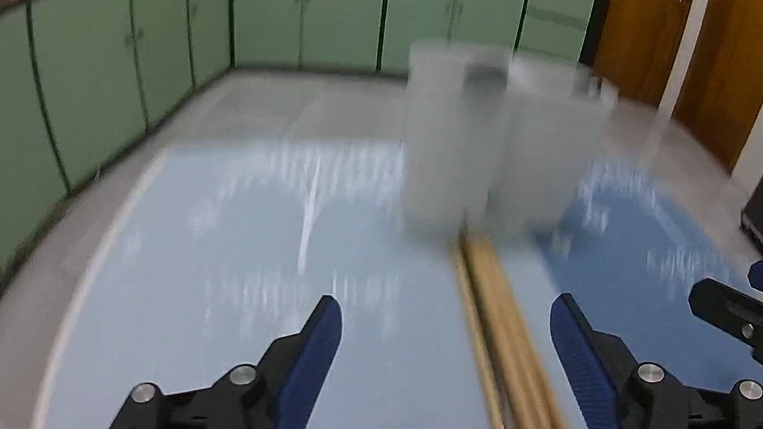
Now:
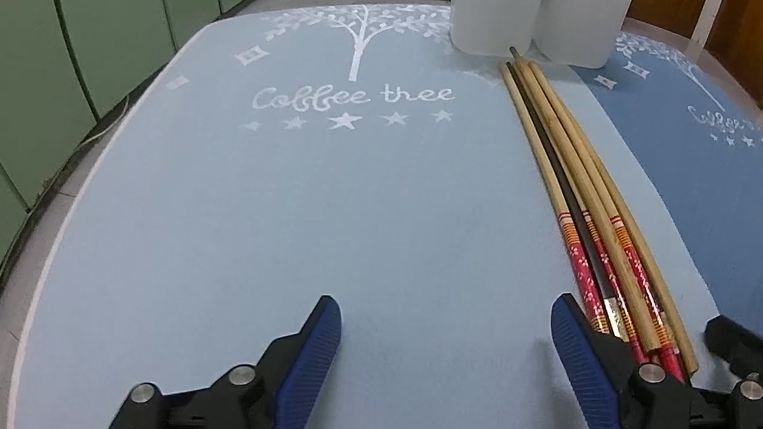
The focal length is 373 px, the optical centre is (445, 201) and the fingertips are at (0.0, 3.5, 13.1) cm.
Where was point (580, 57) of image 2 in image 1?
[537, 213]
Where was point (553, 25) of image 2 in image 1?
[510, 179]
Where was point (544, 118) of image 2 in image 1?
[490, 320]
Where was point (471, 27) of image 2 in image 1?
[423, 195]
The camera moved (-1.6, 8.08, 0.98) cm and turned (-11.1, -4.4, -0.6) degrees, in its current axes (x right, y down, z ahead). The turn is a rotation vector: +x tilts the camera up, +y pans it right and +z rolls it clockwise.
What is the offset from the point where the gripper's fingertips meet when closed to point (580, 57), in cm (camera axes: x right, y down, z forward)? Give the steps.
Same point in image 1: (537, 213)
Lens distortion: too large to triangulate
Depth by eye ≈ 28.7 cm
Right of the camera ≈ 11.6 cm
Down from the camera ≈ -12.2 cm
From the fingertips = (right, down, depth) - fingertips = (11.6, -12.2, 28.7) - (0.0, 3.5, 13.1) = (11.6, -15.7, 15.6) cm
Between the fingers? no
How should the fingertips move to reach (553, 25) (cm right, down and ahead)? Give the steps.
Same point in image 1: (510, 179)
Lens distortion: too large to triangulate
Depth by eye ≈ 27.2 cm
Right of the camera ≈ 8.9 cm
Down from the camera ≈ -14.4 cm
From the fingertips = (right, down, depth) - fingertips = (8.9, -14.4, 27.2) - (0.0, 3.5, 13.1) = (8.9, -17.9, 14.1) cm
Between the fingers? no
